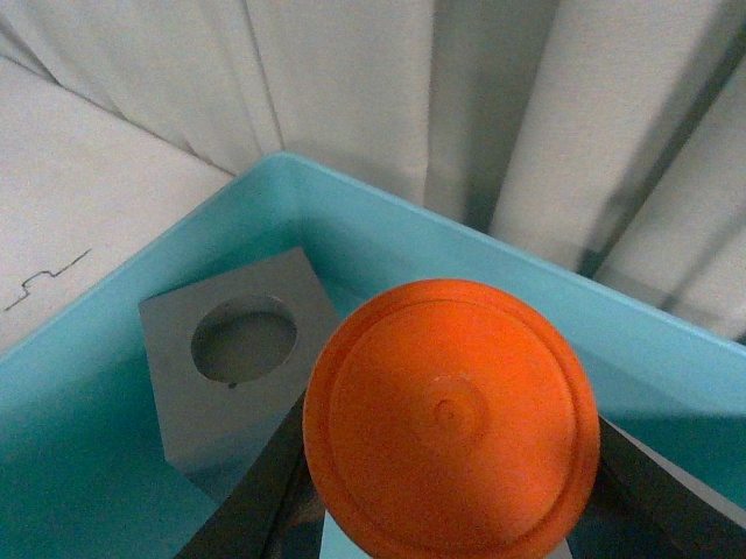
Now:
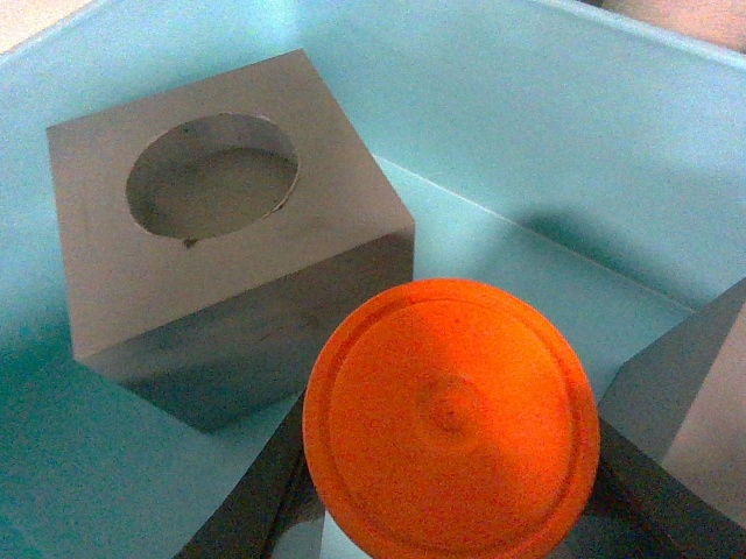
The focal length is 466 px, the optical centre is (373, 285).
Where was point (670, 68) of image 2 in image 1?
[522, 275]
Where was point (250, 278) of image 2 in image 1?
[269, 409]
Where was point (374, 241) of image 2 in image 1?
hidden
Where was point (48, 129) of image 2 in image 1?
[139, 304]
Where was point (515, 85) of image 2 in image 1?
[438, 270]
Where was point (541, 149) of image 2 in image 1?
hidden
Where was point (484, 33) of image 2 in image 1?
[417, 240]
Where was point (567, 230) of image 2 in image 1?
hidden
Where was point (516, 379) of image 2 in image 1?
moved
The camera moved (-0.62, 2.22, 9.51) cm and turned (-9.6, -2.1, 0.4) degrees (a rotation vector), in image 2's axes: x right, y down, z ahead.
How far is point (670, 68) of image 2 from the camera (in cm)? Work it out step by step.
In image 1: (522, 275)
Lens distortion: small
Corrected for the turn = (522, 275) rotated by (9.6, 2.1, -0.4) degrees = (544, 194)
Disparity in x = 544 - 670 = -126 px
Pixels from centre = 544 - 373 = 171 px
Depth = (focal length × move right - pixels from centre × move ahead) / disparity = (466 × (-0.62) - 171 × 9.51) / (-126) = (-288.92 - 1626.21) / (-126) = -1915.13 / (-126) = 15.2 cm
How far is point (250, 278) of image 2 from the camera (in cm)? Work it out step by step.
In image 1: (269, 409)
Lens distortion: small
Corrected for the turn = (269, 409) rotated by (9.6, 2.1, -0.4) degrees = (290, 328)
Disparity in y = 328 - 278 = 50 px
Pixels from centre = 328 - 285 = 43 px
Depth = (focal length × move down - pixels from centre × move ahead) / disparity = (466 × 2.22 - 43 × 9.51) / 50 = (1034.52 - 408.93) / 50 = 625.59 / 50 = 12.5 cm
